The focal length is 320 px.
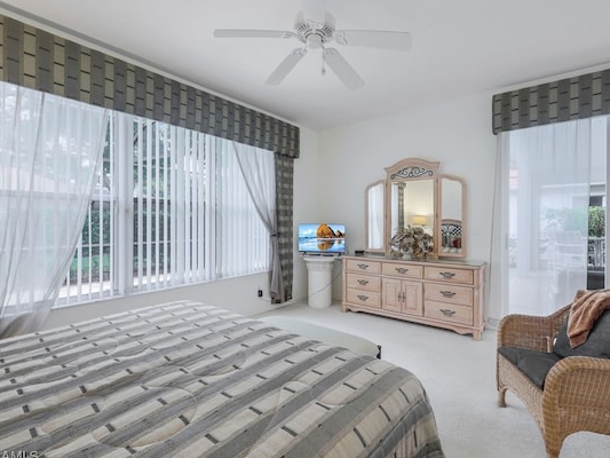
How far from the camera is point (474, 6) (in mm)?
2037

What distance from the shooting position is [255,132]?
398 cm

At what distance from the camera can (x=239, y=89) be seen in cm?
354

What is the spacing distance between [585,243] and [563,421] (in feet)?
7.25

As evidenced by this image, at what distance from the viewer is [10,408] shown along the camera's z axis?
108cm

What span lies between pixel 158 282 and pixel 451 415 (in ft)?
9.31

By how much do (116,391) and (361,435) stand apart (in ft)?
2.85

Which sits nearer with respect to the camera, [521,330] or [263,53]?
[521,330]

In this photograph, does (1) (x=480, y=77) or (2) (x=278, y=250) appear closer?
(1) (x=480, y=77)

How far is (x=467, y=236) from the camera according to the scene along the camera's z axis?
144 inches

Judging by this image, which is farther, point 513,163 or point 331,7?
point 513,163

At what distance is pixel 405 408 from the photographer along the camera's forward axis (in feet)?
3.75

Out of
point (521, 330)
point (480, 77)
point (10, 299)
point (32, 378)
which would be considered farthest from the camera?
point (480, 77)

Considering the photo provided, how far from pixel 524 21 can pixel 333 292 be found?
12.6 ft

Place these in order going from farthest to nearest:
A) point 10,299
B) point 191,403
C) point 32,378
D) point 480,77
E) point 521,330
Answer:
point 480,77
point 10,299
point 521,330
point 32,378
point 191,403

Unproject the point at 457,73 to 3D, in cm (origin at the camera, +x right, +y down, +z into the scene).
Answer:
(150, -153, 301)

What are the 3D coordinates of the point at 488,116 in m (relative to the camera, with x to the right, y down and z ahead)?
(2.10, -1.29, 3.48)

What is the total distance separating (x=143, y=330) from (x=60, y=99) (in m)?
2.03

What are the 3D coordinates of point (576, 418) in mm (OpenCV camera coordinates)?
(1312, 915, 1453)

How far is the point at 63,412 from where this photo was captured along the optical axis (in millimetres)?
1051

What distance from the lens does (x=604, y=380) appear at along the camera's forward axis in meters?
1.40

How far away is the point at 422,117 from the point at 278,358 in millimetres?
3630

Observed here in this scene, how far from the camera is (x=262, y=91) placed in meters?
3.54
